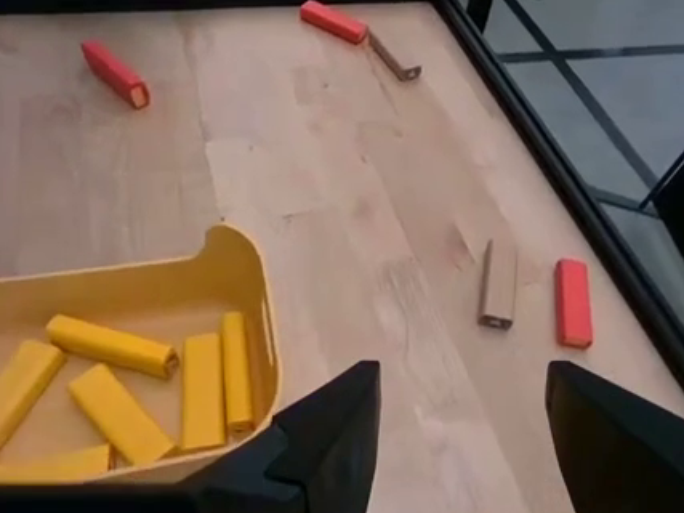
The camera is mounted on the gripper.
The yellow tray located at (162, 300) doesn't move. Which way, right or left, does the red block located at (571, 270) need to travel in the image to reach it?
left

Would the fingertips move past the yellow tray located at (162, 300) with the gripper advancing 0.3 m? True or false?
true

